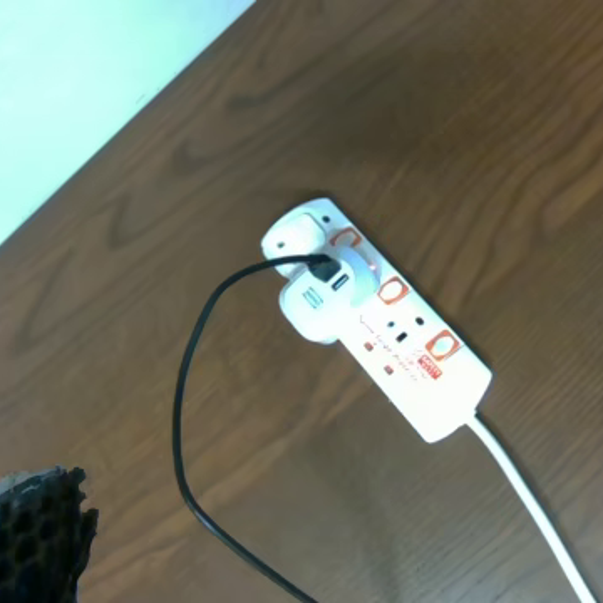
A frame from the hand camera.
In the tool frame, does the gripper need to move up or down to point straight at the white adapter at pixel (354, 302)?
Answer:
down
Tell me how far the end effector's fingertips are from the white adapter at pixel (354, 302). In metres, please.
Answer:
0.285 metres
